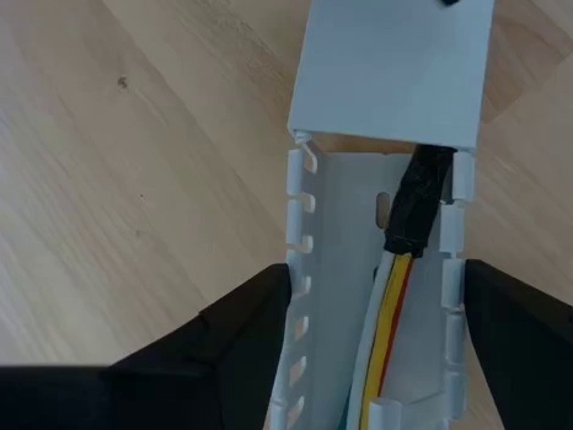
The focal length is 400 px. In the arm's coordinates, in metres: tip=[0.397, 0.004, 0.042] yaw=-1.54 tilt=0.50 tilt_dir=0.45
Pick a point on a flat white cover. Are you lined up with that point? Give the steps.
Flat white cover: pixel (389, 62)
Going straight down, the gripper lands at: (375, 281)
Error right in the picture ~ 0.007 m
Error up in the picture ~ 0.057 m
Picture right, in the arm's axes = (cos(yaw), sin(yaw)) = (cos(-1.54), sin(-1.54)) = (0.031, -1.000)
Picture up, in the arm's axes = (-sin(yaw), cos(yaw)) = (1.000, 0.031)
Move = error right * picture right + error up * picture up = 0.007 * (0.031, -1.000) + 0.057 * (1.000, 0.031) = (0.057, -0.005) m
Goal = tip + move = (0.397, 0.004) + (0.057, -0.005) = (0.454, -0.001) m
Distance to move = sqrt(0.057**2 + (-0.005)**2) = 0.057 m
Lined up (within 0.02 m)? 0.057 >= 0.02, so no
